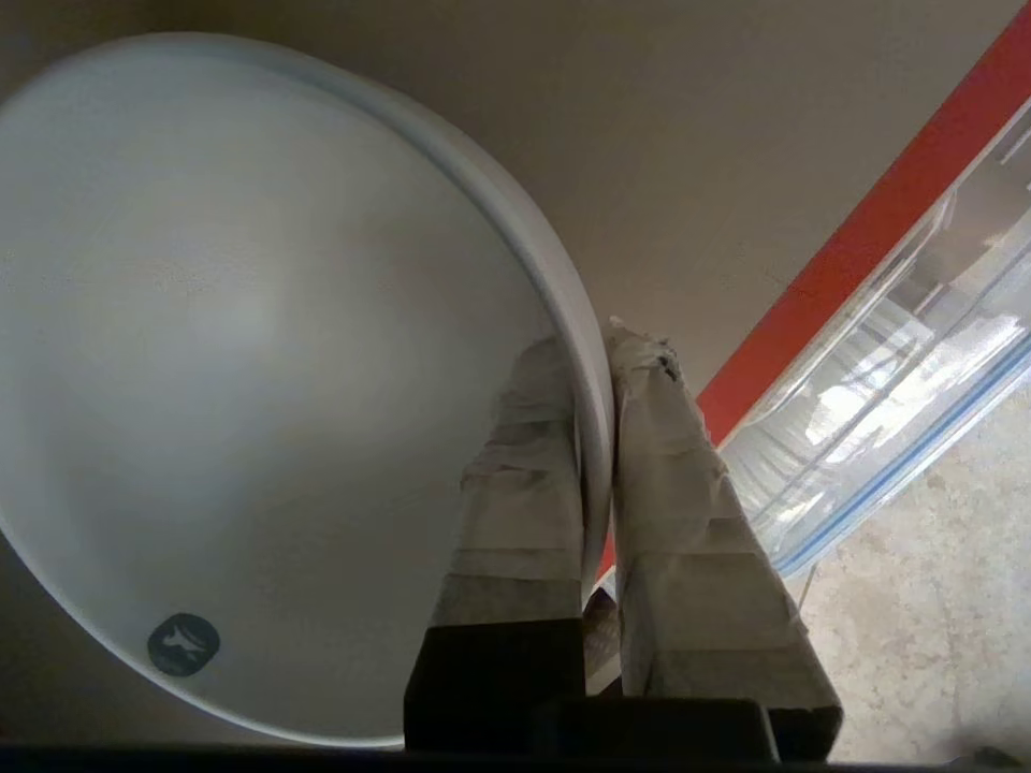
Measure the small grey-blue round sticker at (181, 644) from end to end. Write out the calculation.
Physical size ≈ 1.2 cm
Opposite edges: (161, 623), (203, 666)
Apparent size = √((203 - 161)² + (666 - 623)²) = 60 px
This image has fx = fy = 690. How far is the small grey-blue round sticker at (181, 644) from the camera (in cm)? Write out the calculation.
Distance = focal length × physical size / apparent size = 690 × 1.2 / 60 = 13.8 cm
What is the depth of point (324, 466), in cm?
15.6
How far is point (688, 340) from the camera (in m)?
0.142
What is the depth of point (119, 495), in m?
0.141
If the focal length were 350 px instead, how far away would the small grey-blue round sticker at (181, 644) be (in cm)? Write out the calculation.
Distance = focal length × physical size / apparent size = 350 × 1.2 / 60 = 7.0 cm
